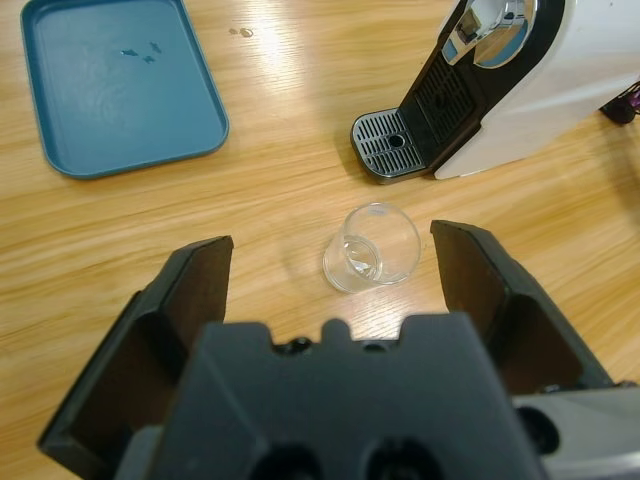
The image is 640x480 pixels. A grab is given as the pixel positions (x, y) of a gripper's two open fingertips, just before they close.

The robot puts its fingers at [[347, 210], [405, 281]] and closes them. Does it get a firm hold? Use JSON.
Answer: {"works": true}

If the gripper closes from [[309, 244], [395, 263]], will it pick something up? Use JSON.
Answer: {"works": false, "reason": "finger_hits_object"}

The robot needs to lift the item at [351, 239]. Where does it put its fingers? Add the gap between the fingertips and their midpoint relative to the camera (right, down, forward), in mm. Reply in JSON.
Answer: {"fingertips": [[335, 221], [387, 293]], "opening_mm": 90, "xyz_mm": [35, -2, 301]}

